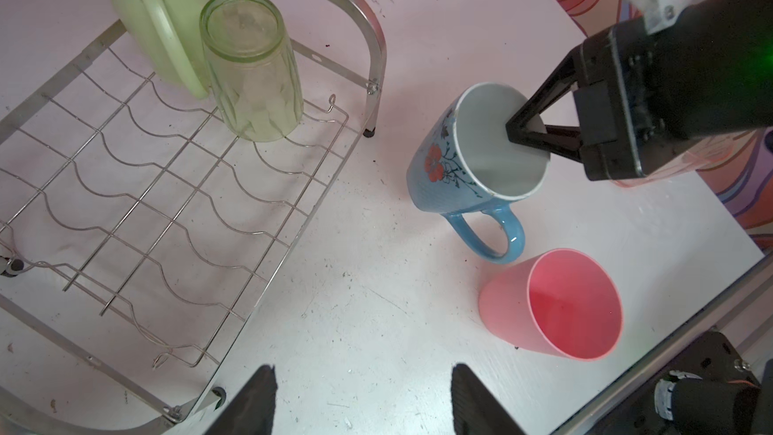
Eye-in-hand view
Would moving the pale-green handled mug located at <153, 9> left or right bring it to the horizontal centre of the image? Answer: Right.
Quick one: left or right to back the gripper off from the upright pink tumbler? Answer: Left.
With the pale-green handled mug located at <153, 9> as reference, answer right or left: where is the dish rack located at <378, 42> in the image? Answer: Right.
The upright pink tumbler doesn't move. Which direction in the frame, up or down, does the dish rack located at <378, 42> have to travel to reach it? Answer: Down.
